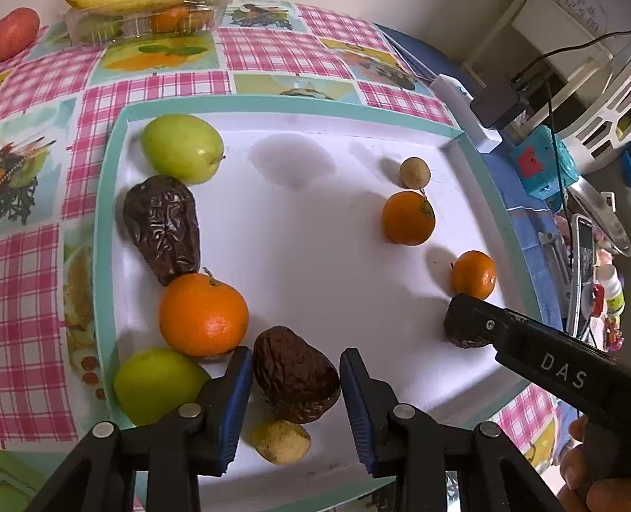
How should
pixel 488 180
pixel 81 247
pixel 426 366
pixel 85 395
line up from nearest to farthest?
pixel 85 395, pixel 81 247, pixel 426 366, pixel 488 180

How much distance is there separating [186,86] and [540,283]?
15.29 inches

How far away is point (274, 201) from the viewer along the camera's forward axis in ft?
0.571

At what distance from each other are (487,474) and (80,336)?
17.3cm

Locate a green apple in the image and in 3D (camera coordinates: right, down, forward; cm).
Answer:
(157,385), at (-5.7, 4.7, 8.9)

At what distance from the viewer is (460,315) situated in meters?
0.160

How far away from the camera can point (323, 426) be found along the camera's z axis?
0.135 metres

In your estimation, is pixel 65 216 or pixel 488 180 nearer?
pixel 65 216

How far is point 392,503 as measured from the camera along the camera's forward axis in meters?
0.126

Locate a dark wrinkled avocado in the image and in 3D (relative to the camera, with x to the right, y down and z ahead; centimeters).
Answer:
(295,383), at (-0.7, 4.9, 10.7)

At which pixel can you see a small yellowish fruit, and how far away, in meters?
[281,441], 0.109 meters

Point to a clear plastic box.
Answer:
(148, 20)

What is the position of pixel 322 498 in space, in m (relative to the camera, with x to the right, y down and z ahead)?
(0.006, 0.111, 0.103)

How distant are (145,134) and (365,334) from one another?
0.166m

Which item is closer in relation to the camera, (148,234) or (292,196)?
(148,234)

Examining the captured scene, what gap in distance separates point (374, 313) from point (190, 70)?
0.763 ft

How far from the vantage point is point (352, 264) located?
176 millimetres

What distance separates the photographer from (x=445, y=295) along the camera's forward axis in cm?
19.4

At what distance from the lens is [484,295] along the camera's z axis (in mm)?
180

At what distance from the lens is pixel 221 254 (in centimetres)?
15.0

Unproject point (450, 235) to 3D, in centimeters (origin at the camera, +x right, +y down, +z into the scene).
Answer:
(10.8, -1.8, 21.9)
